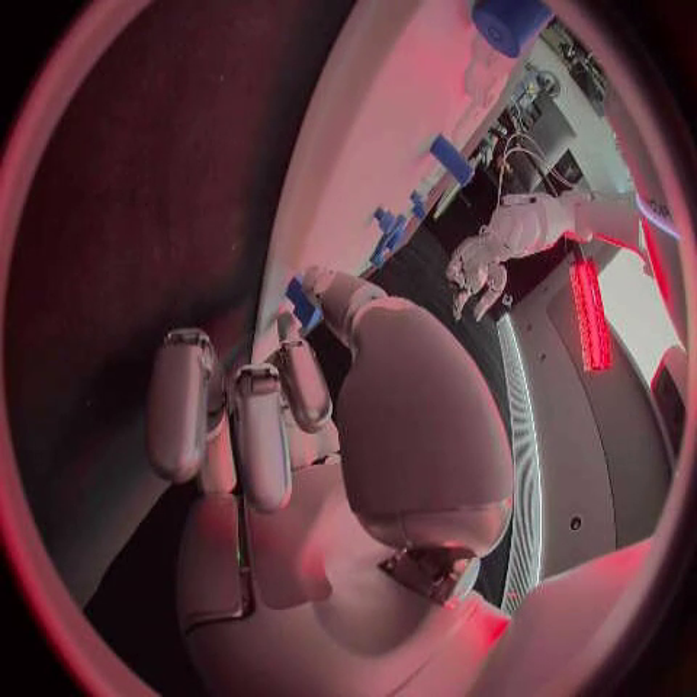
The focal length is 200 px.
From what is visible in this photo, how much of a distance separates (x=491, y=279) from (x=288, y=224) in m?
0.454

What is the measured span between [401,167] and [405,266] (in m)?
1.647

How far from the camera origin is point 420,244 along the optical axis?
1974 mm

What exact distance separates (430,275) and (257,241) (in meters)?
1.976

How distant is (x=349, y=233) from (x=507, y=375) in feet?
7.986

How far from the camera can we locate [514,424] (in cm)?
133.6

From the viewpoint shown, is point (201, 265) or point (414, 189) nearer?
point (201, 265)

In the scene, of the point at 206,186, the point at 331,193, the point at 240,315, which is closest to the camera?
the point at 206,186

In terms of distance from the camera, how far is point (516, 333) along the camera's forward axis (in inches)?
74.21

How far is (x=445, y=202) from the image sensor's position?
1.269m

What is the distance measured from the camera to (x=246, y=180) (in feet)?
0.179

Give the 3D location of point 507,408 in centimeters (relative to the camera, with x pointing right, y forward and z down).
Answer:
(159.5, 147.0, 46.5)

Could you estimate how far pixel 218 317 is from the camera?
0.308ft

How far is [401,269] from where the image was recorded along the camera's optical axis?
60.72 inches

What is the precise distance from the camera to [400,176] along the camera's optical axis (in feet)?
0.402

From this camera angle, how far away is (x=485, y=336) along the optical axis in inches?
72.91

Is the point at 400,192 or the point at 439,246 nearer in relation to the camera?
the point at 400,192

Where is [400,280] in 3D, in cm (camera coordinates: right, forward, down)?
(44.5, 145.3, -42.3)

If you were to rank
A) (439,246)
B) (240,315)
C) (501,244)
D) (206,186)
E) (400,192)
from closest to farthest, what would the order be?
(206,186) → (240,315) → (400,192) → (501,244) → (439,246)

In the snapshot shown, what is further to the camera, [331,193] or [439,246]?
[439,246]

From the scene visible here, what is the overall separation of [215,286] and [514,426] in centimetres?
213.8

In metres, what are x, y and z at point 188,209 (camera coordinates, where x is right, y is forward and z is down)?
(-0.048, 0.043, -0.035)
